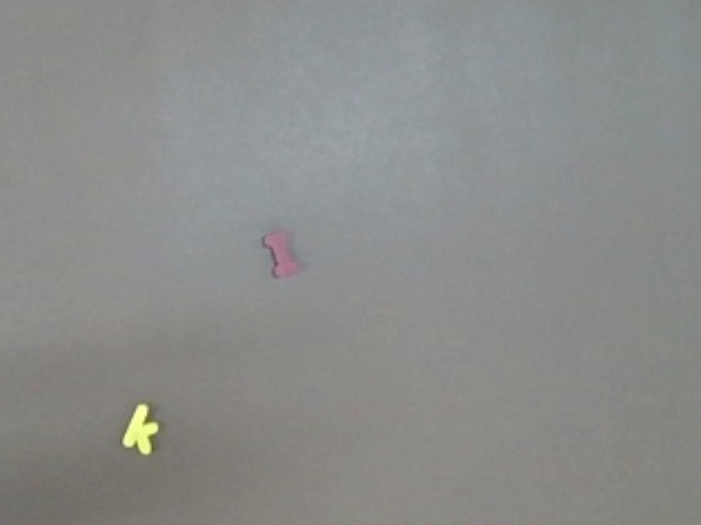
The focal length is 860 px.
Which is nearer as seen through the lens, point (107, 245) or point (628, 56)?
point (107, 245)

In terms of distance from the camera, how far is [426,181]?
0.64 meters

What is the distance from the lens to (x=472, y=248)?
0.64 meters

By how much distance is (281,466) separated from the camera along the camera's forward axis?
0.63 meters

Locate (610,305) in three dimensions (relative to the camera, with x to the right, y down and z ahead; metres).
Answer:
(0.186, 0.032, 0.661)

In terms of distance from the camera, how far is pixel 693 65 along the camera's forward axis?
658 millimetres

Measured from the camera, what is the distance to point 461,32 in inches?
24.92

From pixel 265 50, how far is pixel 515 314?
0.26m

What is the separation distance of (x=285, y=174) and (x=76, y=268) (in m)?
0.17

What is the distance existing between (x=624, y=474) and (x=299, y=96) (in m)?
0.37

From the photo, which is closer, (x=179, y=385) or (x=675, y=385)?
(x=179, y=385)

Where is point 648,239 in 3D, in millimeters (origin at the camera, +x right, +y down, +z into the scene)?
(212, -17, 661)

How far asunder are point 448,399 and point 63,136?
0.34m

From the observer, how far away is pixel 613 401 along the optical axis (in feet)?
2.19

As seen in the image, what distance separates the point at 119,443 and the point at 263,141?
246mm

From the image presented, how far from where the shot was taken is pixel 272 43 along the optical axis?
2.016 ft

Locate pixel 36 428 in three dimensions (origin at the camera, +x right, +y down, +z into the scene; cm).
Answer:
(-23.1, 12.3, 60.7)

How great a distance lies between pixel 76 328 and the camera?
60.7cm

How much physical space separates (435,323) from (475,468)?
4.42 inches

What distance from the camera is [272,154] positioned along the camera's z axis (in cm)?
61.9

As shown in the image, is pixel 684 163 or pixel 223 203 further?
pixel 684 163
